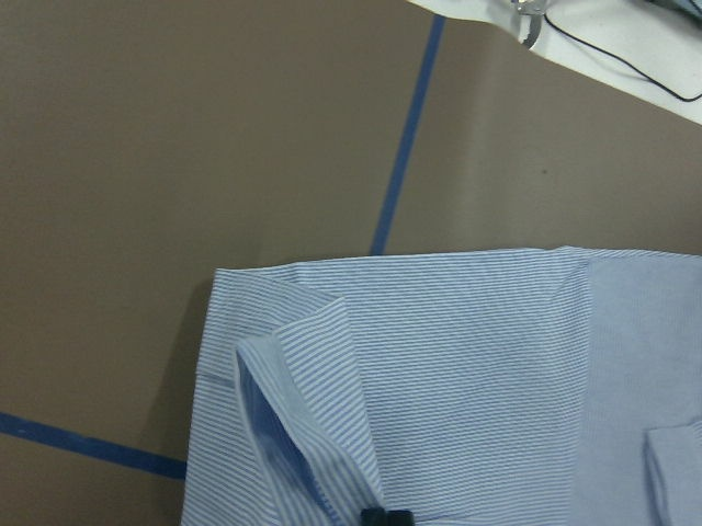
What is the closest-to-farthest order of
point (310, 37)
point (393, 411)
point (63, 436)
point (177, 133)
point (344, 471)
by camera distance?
1. point (344, 471)
2. point (63, 436)
3. point (393, 411)
4. point (177, 133)
5. point (310, 37)

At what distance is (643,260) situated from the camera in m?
0.420

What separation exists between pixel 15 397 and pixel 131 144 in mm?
171

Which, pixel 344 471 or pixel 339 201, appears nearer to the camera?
pixel 344 471

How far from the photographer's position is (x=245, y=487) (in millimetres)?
230

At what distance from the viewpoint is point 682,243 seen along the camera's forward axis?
1.434 ft

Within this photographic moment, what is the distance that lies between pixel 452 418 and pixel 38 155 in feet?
1.047

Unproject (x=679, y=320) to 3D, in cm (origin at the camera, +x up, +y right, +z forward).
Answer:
(-4.4, 26.4, 41.0)

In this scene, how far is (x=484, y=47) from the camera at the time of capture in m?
0.446

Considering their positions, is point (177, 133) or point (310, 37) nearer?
point (177, 133)

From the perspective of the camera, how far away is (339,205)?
14.50 inches

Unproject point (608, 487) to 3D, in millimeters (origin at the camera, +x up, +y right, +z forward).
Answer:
(-152, 176, 349)

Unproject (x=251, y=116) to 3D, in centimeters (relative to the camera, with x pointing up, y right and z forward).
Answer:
(10.9, -7.3, 37.2)

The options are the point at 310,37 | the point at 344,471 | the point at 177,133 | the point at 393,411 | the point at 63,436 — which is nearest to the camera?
the point at 344,471

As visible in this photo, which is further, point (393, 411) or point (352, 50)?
point (352, 50)

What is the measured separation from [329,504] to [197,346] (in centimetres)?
13.9

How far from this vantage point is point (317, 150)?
0.377 m

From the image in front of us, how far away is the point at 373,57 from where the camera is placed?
0.415m

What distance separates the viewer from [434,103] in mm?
416

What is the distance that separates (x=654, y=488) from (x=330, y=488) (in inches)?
10.74

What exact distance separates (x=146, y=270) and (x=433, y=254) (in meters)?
0.196

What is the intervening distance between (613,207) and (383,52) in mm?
233

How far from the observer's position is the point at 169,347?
1.016 feet
